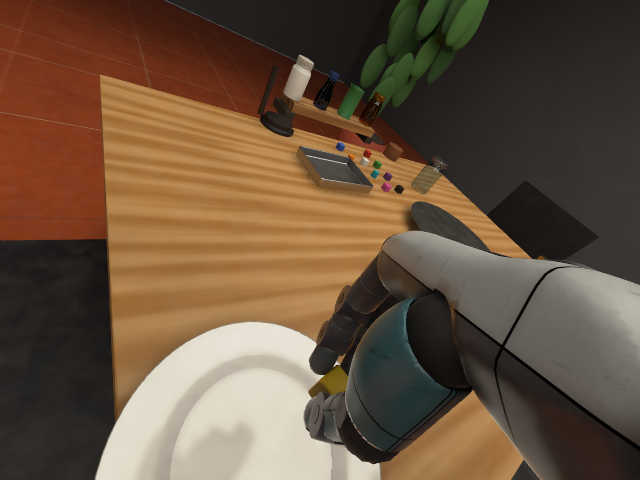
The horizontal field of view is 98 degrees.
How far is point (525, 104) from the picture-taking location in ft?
12.22

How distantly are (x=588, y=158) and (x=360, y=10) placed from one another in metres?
4.80

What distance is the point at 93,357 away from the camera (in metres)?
0.48

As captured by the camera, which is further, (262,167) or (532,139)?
(532,139)

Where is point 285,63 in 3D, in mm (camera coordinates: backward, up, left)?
(-4984, 3165, 619)

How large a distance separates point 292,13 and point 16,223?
18.651ft

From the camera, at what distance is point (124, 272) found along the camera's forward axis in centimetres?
33.5

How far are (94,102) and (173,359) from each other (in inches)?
84.45

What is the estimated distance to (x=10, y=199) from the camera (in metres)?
1.08

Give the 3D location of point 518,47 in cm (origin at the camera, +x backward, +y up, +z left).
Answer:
(-377.4, 261.4, -269.6)

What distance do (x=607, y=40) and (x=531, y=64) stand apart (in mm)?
704

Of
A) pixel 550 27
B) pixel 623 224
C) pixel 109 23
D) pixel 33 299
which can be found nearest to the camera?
pixel 33 299

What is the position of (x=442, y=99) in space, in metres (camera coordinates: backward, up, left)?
(-4.611, 2.331, -2.032)

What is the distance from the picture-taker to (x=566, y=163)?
3.41 metres

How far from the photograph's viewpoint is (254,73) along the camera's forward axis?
3.70 m

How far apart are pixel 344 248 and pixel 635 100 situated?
4355mm

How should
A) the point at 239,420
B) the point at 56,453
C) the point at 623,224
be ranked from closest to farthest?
the point at 239,420 → the point at 56,453 → the point at 623,224

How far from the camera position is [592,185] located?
323.6 cm

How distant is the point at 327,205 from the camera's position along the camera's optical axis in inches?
26.45

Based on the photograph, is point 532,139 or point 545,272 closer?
point 545,272

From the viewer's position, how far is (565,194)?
11.234 feet

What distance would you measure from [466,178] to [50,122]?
4697mm

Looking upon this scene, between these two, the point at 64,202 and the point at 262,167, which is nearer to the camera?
the point at 262,167
